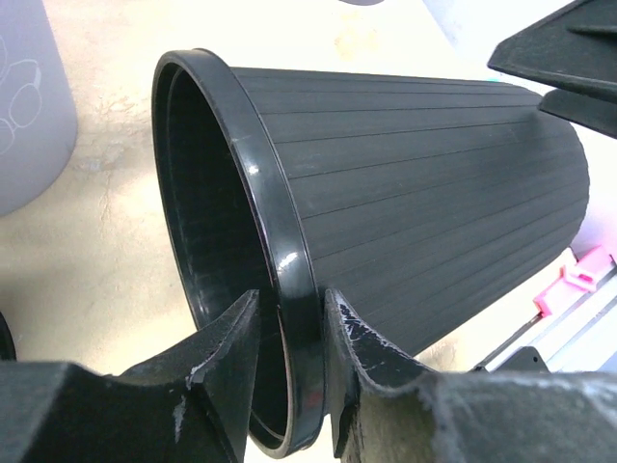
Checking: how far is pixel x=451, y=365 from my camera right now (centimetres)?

roughly 40.4 centimetres

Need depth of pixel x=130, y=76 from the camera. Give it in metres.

roughly 0.370 metres

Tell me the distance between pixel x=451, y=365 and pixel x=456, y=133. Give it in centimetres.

roughly 29.4 centimetres

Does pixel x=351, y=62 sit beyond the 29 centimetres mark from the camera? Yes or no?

yes

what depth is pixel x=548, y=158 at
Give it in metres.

roughly 0.237 metres

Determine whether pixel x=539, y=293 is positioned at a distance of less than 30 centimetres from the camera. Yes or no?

no

